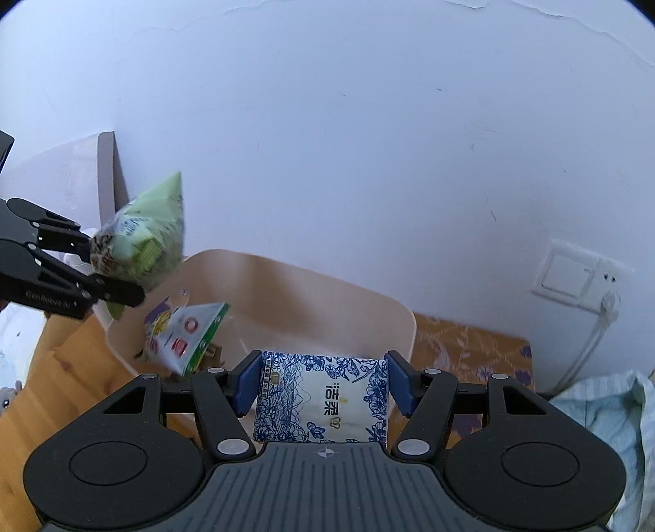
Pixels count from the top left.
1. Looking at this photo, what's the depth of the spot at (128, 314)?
approximately 299 mm
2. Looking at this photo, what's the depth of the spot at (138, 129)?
approximately 458 mm
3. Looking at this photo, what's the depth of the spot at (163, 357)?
approximately 293 mm
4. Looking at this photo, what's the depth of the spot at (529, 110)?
approximately 237 mm
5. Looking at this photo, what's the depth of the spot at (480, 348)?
approximately 395 mm
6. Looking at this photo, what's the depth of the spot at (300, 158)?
approximately 389 mm
